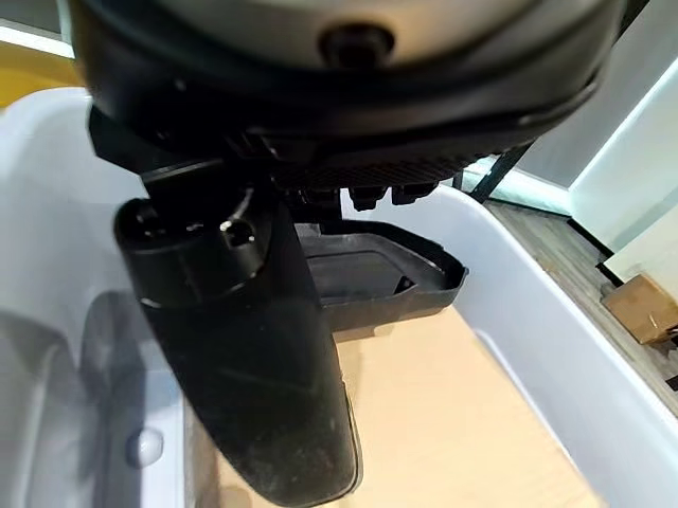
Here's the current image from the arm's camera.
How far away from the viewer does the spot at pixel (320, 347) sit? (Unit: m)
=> about 0.080 meters
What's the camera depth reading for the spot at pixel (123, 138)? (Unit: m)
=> about 0.057 meters
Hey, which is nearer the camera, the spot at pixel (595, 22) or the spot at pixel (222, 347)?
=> the spot at pixel (595, 22)
